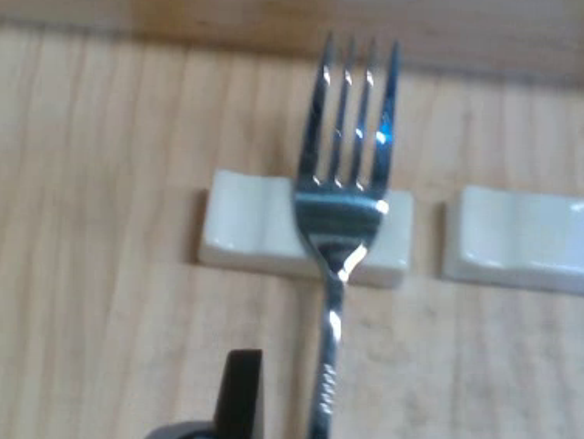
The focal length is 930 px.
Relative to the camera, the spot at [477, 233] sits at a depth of 33.5 cm.
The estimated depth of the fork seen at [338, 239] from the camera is 32.7 cm.
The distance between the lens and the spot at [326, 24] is 35.9 cm.
